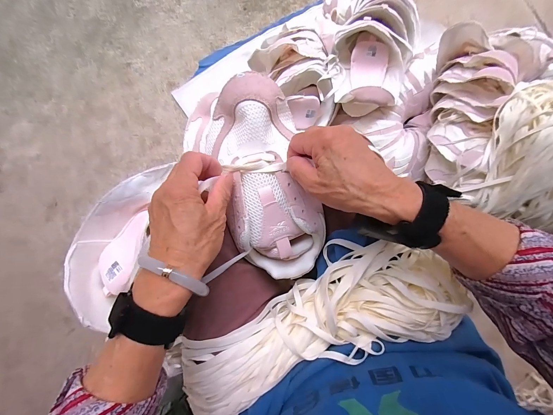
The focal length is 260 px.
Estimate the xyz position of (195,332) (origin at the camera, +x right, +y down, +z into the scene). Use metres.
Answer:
(-0.096, 0.146, 0.300)

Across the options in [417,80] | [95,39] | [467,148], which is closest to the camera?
[467,148]

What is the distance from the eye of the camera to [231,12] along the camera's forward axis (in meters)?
0.918

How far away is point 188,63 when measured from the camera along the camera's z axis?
2.876 feet

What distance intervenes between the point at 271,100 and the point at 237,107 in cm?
3.8

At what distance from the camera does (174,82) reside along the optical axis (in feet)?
2.814

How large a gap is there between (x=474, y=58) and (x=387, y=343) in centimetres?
61.6

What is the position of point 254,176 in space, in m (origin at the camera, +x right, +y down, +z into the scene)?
(-0.025, -0.035, 0.285)

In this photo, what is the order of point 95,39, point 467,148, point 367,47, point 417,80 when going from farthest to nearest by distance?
1. point 95,39
2. point 417,80
3. point 367,47
4. point 467,148

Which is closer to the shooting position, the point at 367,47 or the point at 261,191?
the point at 261,191

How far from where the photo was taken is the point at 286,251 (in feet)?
0.987

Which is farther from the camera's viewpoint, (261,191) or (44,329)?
(44,329)

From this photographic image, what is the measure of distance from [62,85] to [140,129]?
34.2 centimetres

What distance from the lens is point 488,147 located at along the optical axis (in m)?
0.490

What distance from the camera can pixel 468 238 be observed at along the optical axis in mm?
197

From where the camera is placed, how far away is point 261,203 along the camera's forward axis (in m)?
0.287

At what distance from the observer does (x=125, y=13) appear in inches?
36.31

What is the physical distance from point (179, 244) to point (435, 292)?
0.268 m

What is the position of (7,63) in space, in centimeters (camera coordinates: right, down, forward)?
(-94.6, -50.7, 89.9)

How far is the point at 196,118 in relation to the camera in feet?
1.331

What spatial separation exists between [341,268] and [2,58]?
4.405ft

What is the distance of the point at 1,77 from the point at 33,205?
507mm
